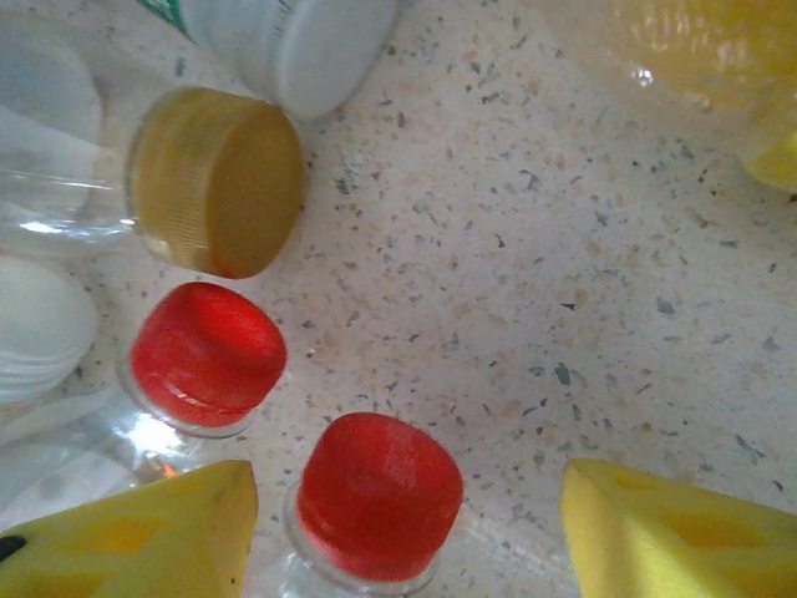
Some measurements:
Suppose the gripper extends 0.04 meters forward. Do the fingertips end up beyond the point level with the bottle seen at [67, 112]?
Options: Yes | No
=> No
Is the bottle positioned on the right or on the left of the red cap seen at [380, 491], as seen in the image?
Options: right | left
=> left
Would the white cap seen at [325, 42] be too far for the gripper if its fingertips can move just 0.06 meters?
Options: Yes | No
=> Yes
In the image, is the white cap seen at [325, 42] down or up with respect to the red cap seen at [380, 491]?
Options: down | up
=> up
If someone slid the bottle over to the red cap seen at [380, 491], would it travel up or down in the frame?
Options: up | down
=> down
